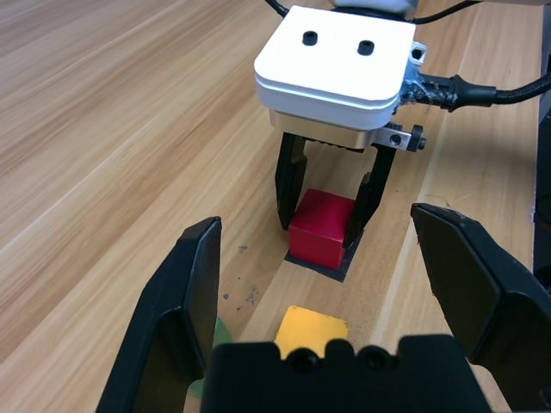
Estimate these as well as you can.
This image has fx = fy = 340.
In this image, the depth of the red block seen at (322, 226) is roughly 25.3 cm.
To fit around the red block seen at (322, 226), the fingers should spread 4.1 cm.
